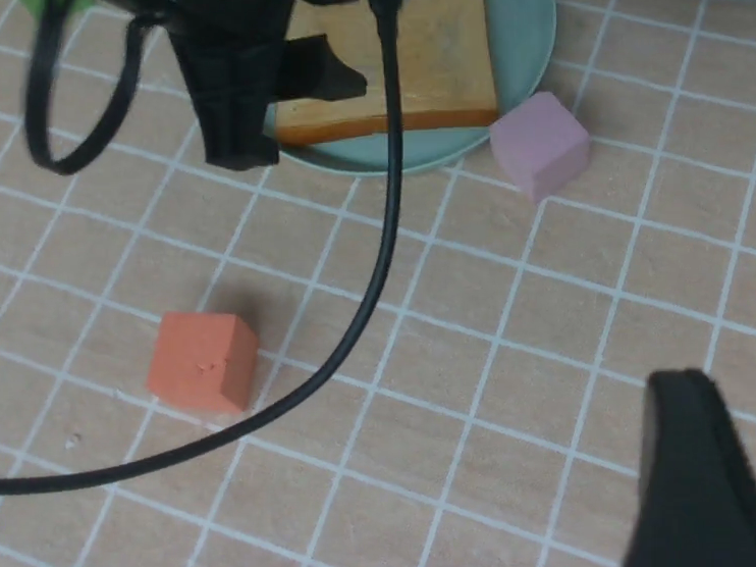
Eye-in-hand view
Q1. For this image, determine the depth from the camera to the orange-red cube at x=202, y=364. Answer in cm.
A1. 41.0 centimetres, roughly.

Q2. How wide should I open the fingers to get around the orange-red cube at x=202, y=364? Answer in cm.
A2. Maybe 4.7 centimetres.

